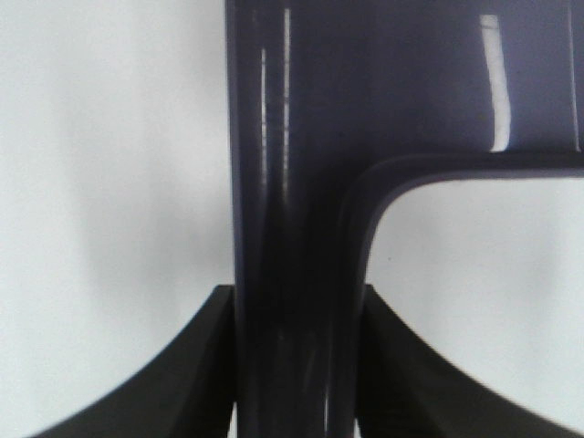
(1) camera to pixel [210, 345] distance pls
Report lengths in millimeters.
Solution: Maybe 87mm.
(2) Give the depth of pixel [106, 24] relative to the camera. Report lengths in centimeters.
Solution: It's 14.3cm away.
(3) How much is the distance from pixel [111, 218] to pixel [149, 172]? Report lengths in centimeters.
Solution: Around 2.1cm, point to point.
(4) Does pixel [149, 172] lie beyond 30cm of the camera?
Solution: no
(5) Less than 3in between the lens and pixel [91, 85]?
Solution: no
